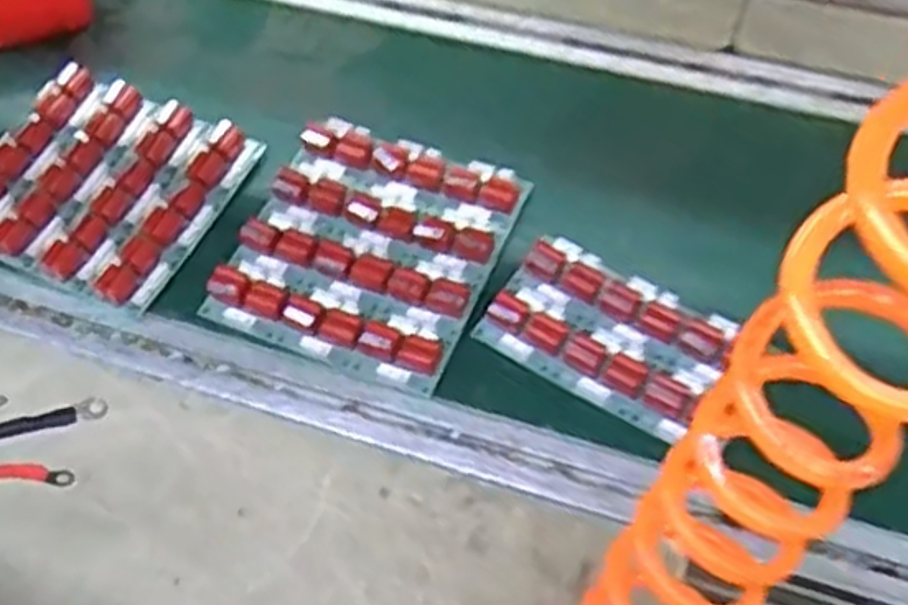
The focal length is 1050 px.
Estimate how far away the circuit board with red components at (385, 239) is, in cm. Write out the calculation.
Edges: (243, 224), (471, 314)
Physical size ≈ 16.6 cm
Size in the image = sqrt((471 - 243)^2 + (314 - 224)^2) = 245 px
Distance from the camera = focal length * physical size / size in the image = 1050 * 16.6 / 245 = 71.1 cm
